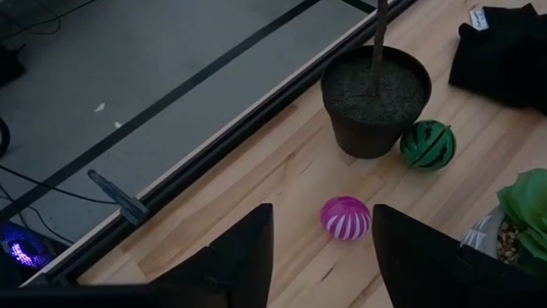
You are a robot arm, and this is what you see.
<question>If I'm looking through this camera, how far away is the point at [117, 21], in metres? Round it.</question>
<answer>2.17</answer>
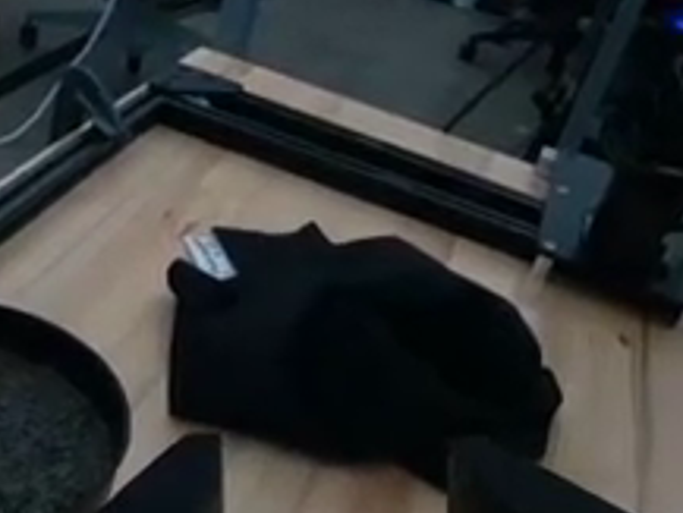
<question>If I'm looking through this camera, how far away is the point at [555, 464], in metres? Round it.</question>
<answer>0.57</answer>
